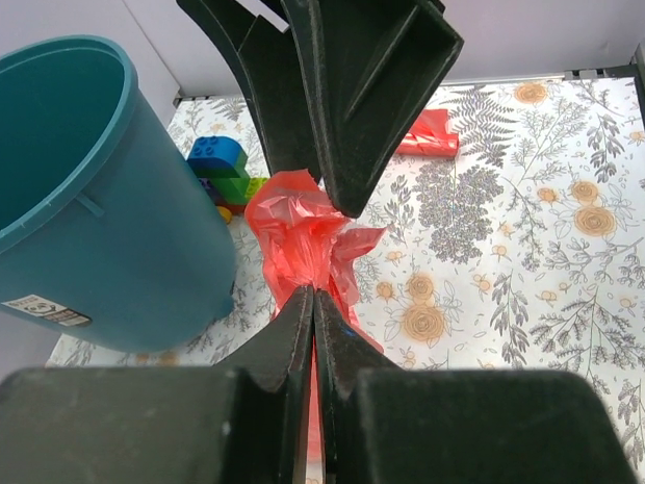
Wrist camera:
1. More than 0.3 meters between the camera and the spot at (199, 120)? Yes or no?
yes
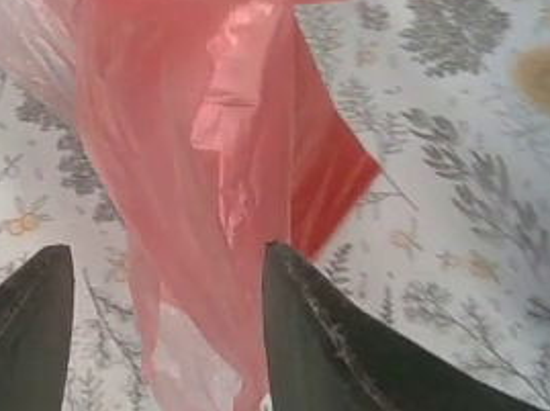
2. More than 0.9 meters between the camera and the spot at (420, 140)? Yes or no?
no
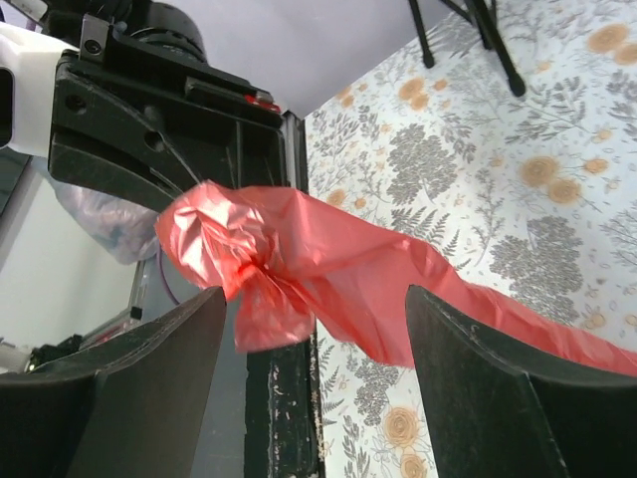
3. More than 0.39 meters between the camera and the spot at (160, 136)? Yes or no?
no
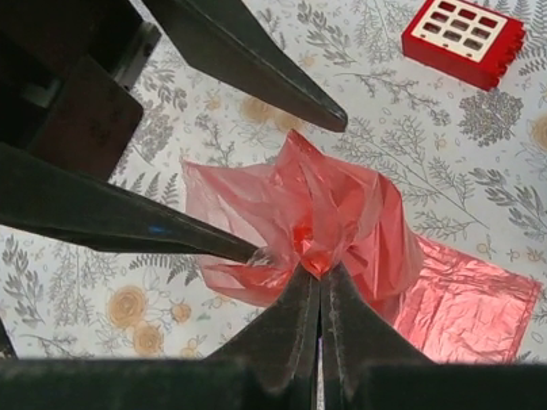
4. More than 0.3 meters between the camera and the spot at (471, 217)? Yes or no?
yes
